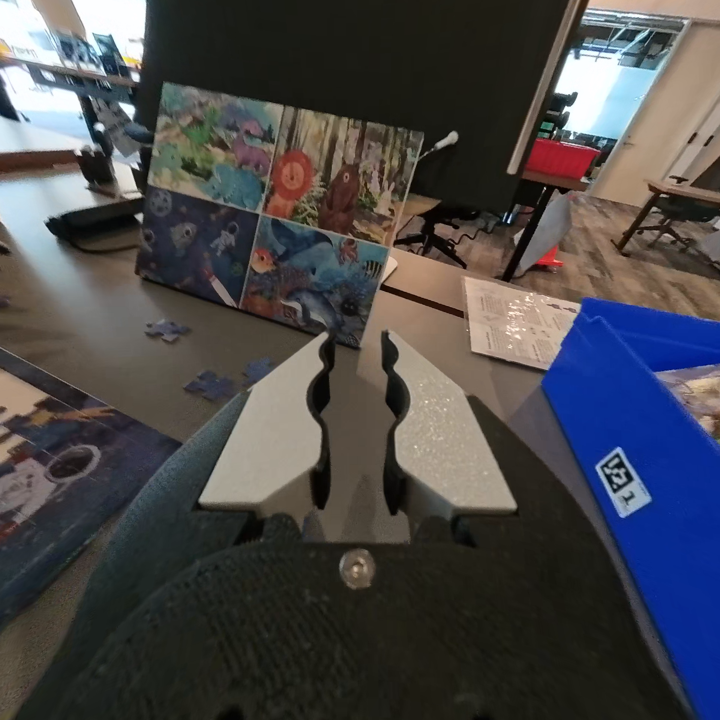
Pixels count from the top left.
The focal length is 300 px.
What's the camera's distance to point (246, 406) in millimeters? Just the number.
88

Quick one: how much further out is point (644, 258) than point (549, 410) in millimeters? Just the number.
2922

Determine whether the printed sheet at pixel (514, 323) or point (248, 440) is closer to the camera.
point (248, 440)

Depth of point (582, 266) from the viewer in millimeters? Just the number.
2806

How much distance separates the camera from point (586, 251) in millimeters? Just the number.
3155

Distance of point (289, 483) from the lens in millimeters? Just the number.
67

